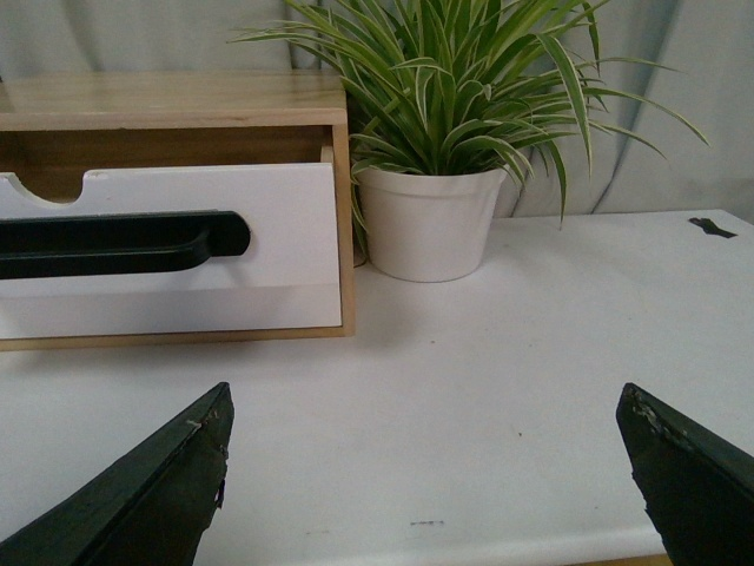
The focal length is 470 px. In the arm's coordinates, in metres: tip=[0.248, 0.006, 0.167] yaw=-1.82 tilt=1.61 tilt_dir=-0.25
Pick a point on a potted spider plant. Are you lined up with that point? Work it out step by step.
Potted spider plant: at (430, 218)
Going straight down, the gripper lands: below the picture
Gap right in the picture ≈ 0.045 m
Gap up in the picture ≈ 0.394 m
Picture right, in the arm's axes = (cos(yaw), sin(yaw)) = (cos(-1.82), sin(-1.82)) = (-0.247, -0.969)
Picture up, in the arm's axes = (-sin(yaw), cos(yaw)) = (0.969, -0.247)
Move = gap right × picture right + gap up × picture up = 0.045 × (-0.247, -0.969) + 0.394 × (0.969, -0.247) = (0.371, -0.141) m
Target = tip + move = (0.248, 0.006) + (0.371, -0.141) = (0.619, -0.135) m
Distance to move = √(0.371² + (-0.141)²) = 0.397 m
Lined up (within 0.02 m)? 0.397 ≥ 0.02, so no
